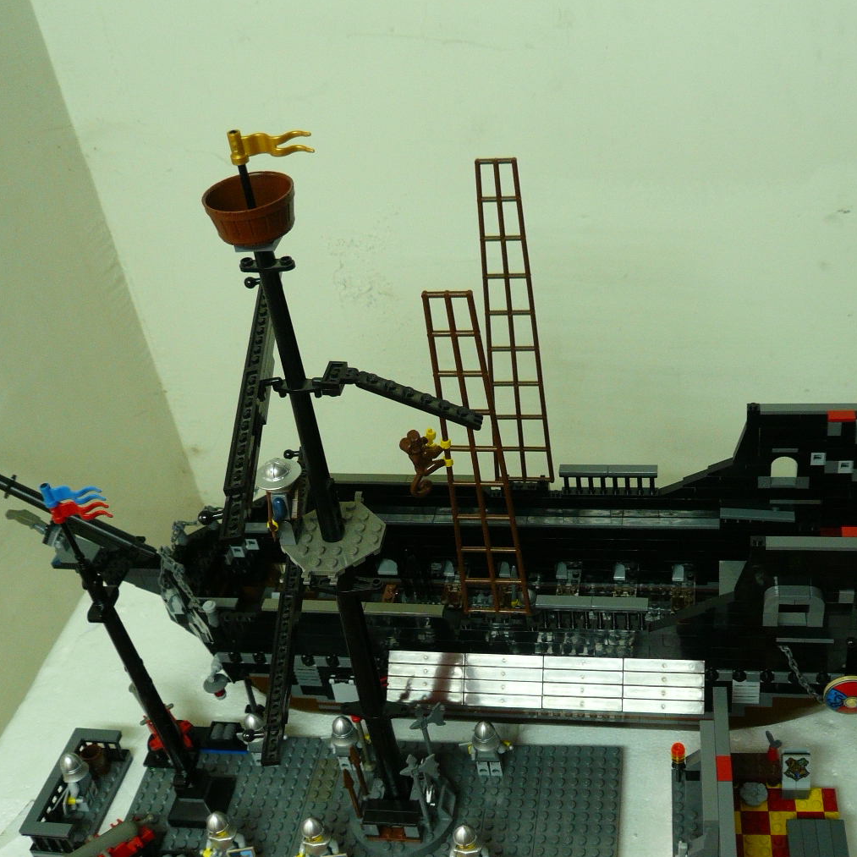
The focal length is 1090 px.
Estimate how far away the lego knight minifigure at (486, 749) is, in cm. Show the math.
Opposite edges: (487, 721), (487, 777)
True size: about 3.5 cm
Size in pixels = 777 - 721 = 56 px
Distance from the camera = focal length * true size / size in pixels = 1090 * 3.5 / 56 = 68.1 cm
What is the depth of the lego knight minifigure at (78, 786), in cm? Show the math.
Opposite edges: (71, 752), (81, 812)
True size: about 3.8 cm
Size in pixels = sqrt((81 - 71)^2 + (812 - 752)^2) = 61 px
Distance from the camera = focal length * true size / size in pixels = 1090 * 3.8 / 61 = 67.9 cm
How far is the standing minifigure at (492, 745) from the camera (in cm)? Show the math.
Opposite edges: (487, 721), (487, 777)
True size: about 3.5 cm
Size in pixels = 777 - 721 = 56 px
Distance from the camera = focal length * true size / size in pixels = 1090 * 3.5 / 56 = 68.1 cm
